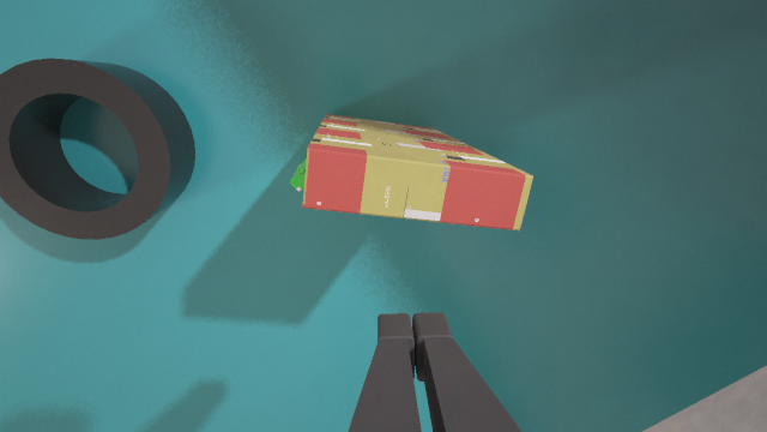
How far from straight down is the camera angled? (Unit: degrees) approx. 19 degrees
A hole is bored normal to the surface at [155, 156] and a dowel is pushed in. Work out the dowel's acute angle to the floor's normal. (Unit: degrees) approx. 0 degrees
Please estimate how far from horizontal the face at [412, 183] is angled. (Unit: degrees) approx. 0 degrees
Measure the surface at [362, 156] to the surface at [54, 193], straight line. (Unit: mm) approx. 253 mm
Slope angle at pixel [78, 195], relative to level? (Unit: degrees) approx. 90 degrees
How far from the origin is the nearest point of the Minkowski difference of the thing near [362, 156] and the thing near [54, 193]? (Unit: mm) approx. 98 mm
